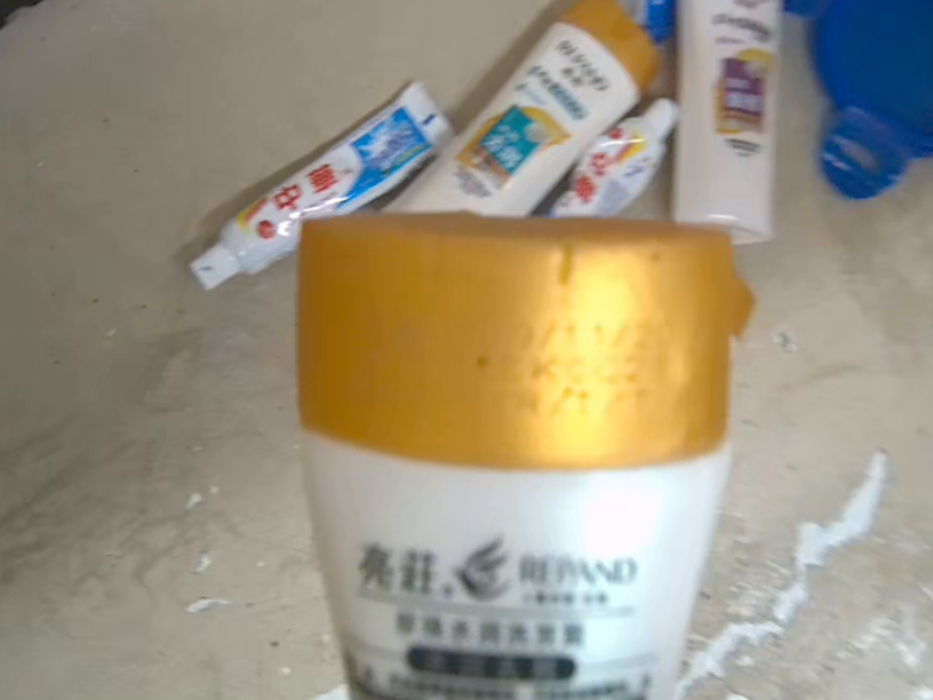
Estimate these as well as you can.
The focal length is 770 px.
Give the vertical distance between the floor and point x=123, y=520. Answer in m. 0.000 meters
